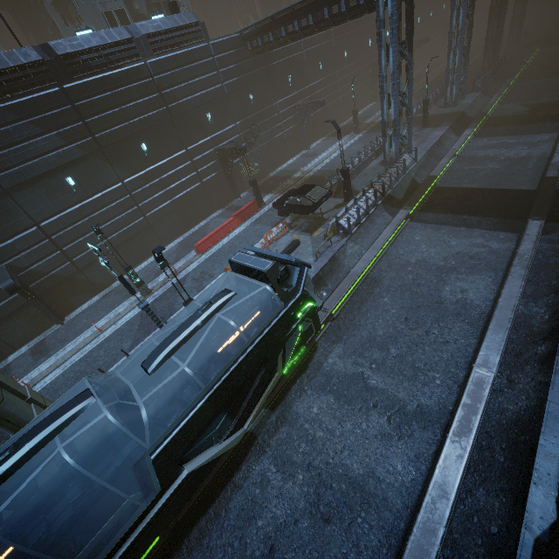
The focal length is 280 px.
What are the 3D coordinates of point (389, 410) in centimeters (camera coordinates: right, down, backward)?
(406, 487, -1035)

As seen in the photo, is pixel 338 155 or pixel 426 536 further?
pixel 338 155

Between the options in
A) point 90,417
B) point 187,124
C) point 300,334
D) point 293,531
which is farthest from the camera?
point 187,124

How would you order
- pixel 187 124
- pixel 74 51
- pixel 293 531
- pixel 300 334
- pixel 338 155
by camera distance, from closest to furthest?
1. pixel 293 531
2. pixel 300 334
3. pixel 74 51
4. pixel 187 124
5. pixel 338 155

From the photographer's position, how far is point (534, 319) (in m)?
11.1

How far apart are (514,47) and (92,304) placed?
66920 mm

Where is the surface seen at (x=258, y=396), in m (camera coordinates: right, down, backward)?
(-0.71, 4.04, -9.69)

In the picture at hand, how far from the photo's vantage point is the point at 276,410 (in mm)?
11562

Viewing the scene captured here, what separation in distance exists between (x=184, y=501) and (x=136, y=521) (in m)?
1.62

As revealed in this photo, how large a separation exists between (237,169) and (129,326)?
18.0 metres

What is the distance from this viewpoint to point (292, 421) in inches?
436

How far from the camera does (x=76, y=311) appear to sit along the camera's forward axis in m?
20.2

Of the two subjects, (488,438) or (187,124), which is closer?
(488,438)

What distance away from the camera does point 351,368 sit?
12055mm

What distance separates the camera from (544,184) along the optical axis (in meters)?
16.6

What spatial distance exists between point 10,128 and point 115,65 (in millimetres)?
7868

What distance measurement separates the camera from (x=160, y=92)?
68.9 feet

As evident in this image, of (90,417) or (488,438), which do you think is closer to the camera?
(488,438)

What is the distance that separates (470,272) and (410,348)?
5664mm

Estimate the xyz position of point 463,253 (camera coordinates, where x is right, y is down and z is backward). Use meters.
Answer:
(10.03, -1.41, -15.25)

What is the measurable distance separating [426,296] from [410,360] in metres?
3.80

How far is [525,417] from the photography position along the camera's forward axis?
8.59 m

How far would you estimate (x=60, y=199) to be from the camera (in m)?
18.2
